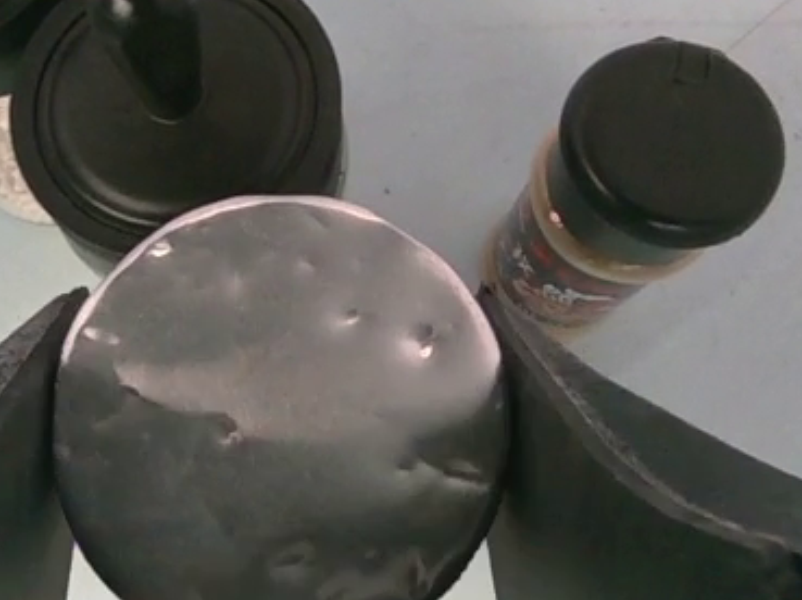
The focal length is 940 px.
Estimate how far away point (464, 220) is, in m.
0.276
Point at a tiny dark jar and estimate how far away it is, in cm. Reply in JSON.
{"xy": [174, 101], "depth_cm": 16.0}
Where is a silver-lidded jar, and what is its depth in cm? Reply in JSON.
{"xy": [283, 429], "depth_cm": 11.2}
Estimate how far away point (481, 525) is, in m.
0.110
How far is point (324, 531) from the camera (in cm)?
10.8
